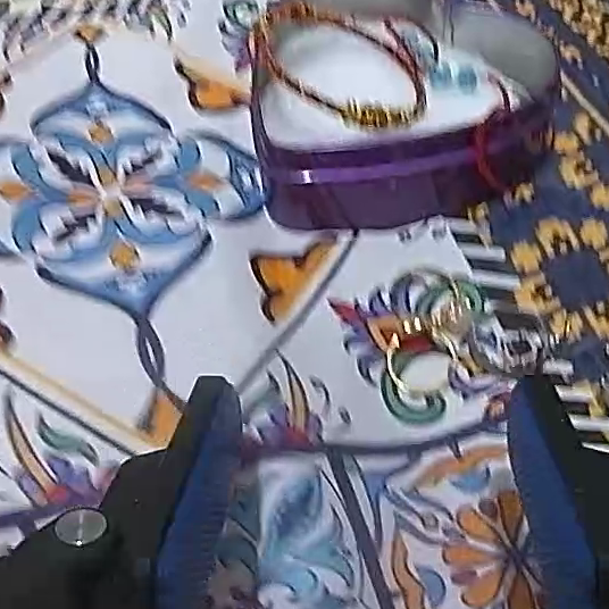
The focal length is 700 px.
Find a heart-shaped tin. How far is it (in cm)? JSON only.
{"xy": [405, 158], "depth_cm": 19.1}
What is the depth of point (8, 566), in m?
0.065
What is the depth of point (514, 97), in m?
0.216
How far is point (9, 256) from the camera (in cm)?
17.1
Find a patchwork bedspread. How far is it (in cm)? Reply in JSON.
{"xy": [13, 169], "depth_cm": 19.0}
